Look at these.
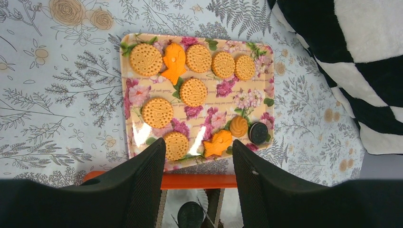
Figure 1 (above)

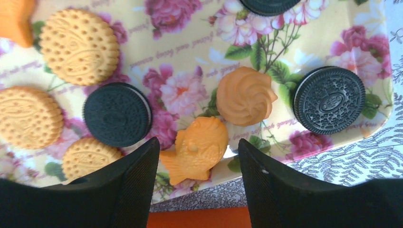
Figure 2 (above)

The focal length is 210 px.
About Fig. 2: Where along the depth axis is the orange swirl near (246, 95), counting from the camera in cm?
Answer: 13.7 cm
